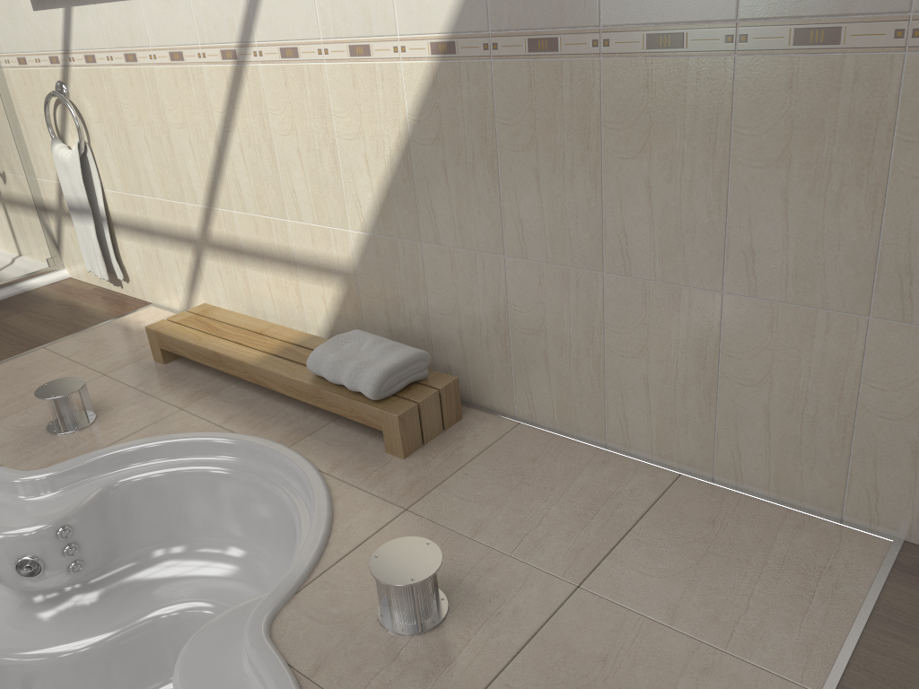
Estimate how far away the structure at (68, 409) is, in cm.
254.8
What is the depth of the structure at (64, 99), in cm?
338.2
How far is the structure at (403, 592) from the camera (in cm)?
164.3
